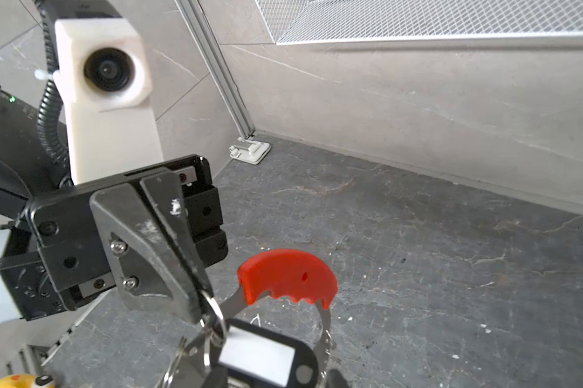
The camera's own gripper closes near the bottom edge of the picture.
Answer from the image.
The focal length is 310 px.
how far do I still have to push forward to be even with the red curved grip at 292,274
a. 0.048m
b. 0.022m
a
